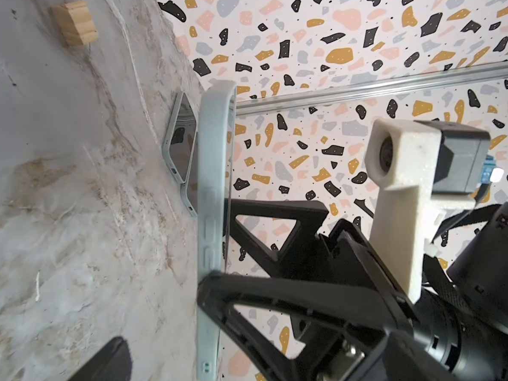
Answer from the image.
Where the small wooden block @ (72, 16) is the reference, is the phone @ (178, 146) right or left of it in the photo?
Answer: right
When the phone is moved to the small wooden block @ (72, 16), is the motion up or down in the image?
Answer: up
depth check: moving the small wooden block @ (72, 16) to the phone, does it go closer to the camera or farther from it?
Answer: farther
